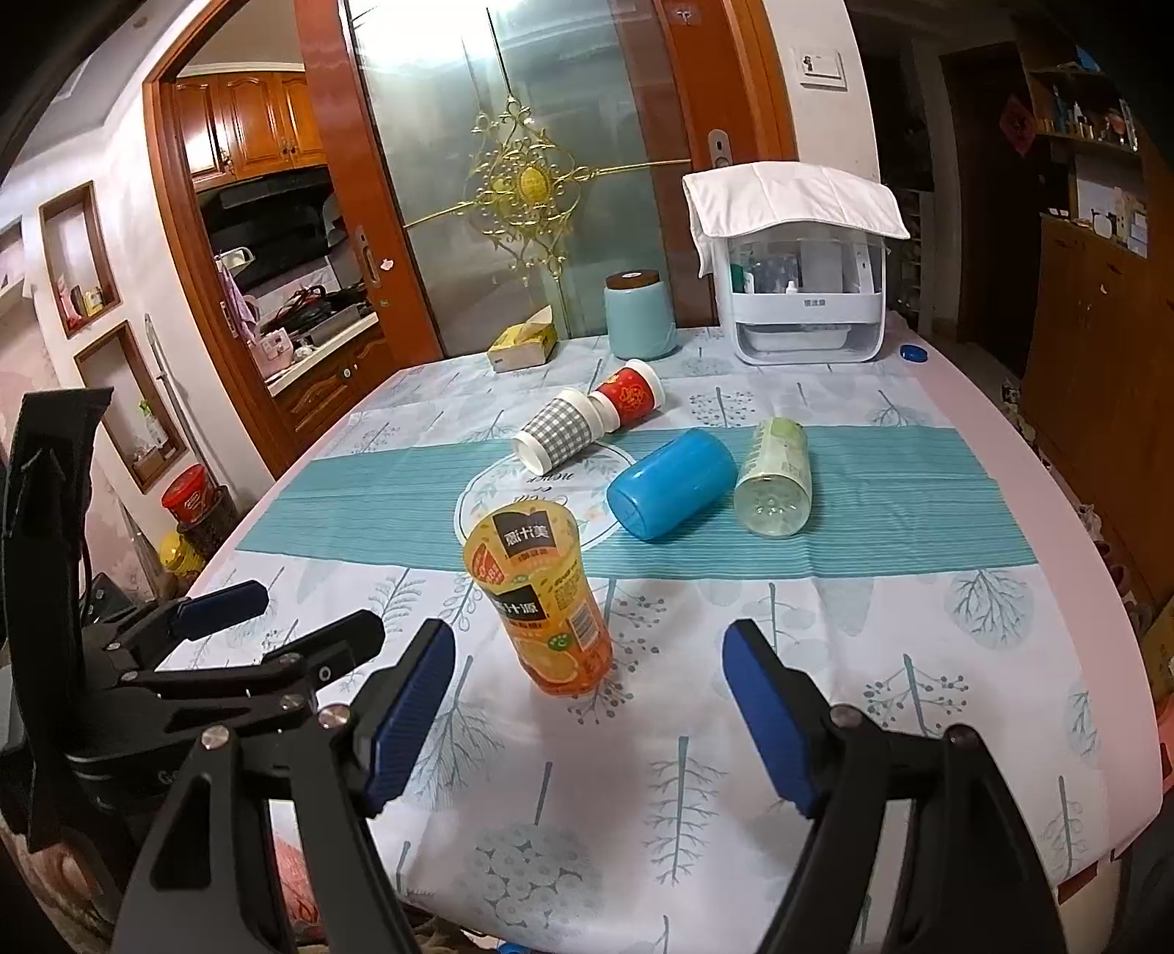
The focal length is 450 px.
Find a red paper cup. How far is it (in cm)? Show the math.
Location: (633, 389)
Endpoints: (615, 374), (647, 414)
Size in pixels = √((647 − 615)² + (414 − 374)²) = 51 px
True size ≈ 6.3 cm
Distance = focal length × true size ÷ size in pixels = 450 × 6.3 ÷ 51 = 55.6 cm
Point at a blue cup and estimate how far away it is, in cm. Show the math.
Location: (690, 472)
Endpoints: (617, 519), (726, 448)
Size in pixels = √((726 − 617)² + (519 − 448)²) = 130 px
True size ≈ 11.5 cm
Distance = focal length × true size ÷ size in pixels = 450 × 11.5 ÷ 130 = 39.8 cm
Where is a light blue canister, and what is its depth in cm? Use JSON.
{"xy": [642, 329], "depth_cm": 67.1}
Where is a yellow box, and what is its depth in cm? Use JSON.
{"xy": [523, 346], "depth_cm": 75.7}
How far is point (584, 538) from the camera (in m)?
0.414
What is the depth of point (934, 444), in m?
0.408
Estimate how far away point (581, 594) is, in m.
0.246
